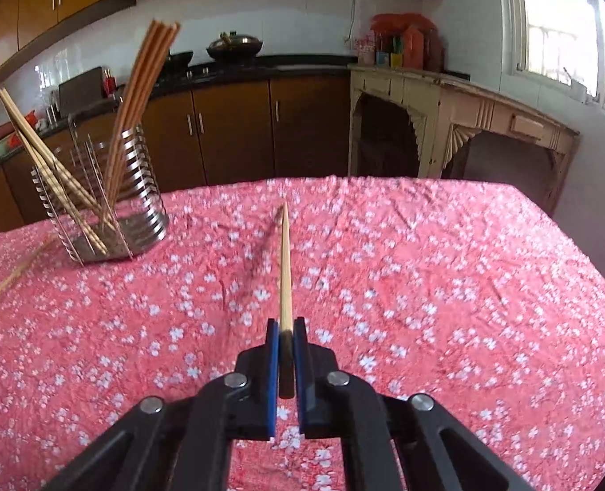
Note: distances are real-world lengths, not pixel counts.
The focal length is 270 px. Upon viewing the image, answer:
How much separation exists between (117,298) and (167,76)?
1509 mm

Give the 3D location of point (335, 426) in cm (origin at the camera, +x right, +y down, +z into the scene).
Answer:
(1.0, 5.0, 6.4)

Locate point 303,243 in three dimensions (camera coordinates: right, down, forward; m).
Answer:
(0.001, -0.002, 0.276)

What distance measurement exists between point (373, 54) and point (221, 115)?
1101 mm

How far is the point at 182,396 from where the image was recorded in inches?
5.73

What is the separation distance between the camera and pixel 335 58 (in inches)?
60.19

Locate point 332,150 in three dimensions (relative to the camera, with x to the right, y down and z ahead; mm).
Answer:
(164, -513, 1408)

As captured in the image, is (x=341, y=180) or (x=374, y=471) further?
(x=341, y=180)

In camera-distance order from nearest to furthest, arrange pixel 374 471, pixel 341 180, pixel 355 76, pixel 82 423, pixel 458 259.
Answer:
1. pixel 374 471
2. pixel 82 423
3. pixel 458 259
4. pixel 341 180
5. pixel 355 76

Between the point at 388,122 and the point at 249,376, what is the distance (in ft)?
4.594

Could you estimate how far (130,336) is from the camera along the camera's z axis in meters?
0.178

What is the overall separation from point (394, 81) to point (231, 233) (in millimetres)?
766

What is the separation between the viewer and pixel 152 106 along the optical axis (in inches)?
41.96

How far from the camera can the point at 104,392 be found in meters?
0.136

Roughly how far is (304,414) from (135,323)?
0.613 ft

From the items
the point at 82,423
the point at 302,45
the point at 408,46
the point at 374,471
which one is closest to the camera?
the point at 374,471

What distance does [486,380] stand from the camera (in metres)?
0.149

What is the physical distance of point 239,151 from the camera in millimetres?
1322

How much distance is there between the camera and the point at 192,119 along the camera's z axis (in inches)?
45.77

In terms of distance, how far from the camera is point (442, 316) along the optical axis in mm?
200

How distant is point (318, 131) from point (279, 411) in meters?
1.370

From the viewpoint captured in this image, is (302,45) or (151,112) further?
(302,45)
